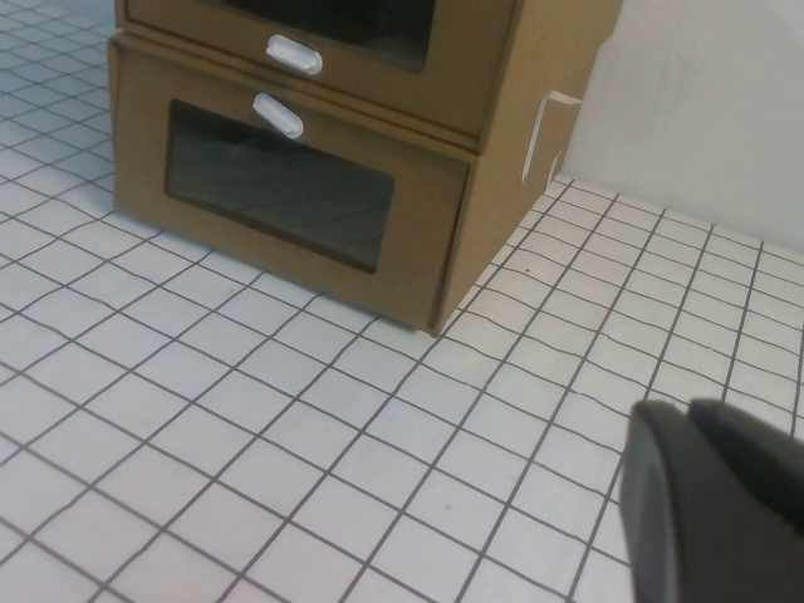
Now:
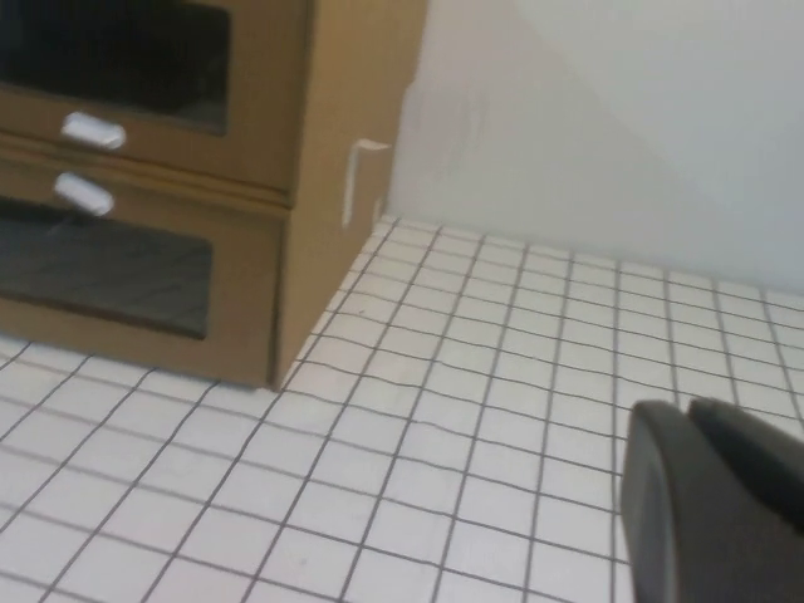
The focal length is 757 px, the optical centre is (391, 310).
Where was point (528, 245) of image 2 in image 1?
[713, 226]
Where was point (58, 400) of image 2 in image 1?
[233, 307]
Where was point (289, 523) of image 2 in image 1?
[438, 466]
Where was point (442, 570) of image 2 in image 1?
[590, 549]
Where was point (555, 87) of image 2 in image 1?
[779, 59]
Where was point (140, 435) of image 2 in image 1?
[304, 354]
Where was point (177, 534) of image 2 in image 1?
[332, 454]
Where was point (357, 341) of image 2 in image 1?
[520, 299]
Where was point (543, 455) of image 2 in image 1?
hidden
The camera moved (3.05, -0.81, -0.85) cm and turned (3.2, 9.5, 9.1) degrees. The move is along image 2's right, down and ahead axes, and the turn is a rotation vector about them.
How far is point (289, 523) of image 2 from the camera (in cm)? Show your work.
In image 1: (438, 466)
Lens distortion: small
Without the rotation = (438, 466) rotated by (-3.2, -9.5, -9.1) degrees = (340, 511)
Shift in x = 340 - 289 = 51 px
Pixels from centre = 340 - 391 = -51 px
Depth = (focal length * move right - pixels from centre * move ahead) / shift = (757 * 3.05 - (-51) * (-0.85)) / 51 = (2308.85 - 43.35) / 51 = 2265.5 / 51 = 44.4 cm
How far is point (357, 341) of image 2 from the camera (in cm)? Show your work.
In image 1: (520, 299)
Lens distortion: small
Without the rotation = (520, 299) rotated by (-3.2, -9.5, -9.1) degrees = (394, 331)
Shift in x = 394 - 357 = 37 px
Pixels from centre = 394 - 391 = 3 px
Depth = (focal length * move right - pixels from centre * move ahead) / shift = (757 * 3.05 - 3 * (-0.85)) / 37 = (2308.85 - (-2.55)) / 37 = 2311.4 / 37 = 62.5 cm
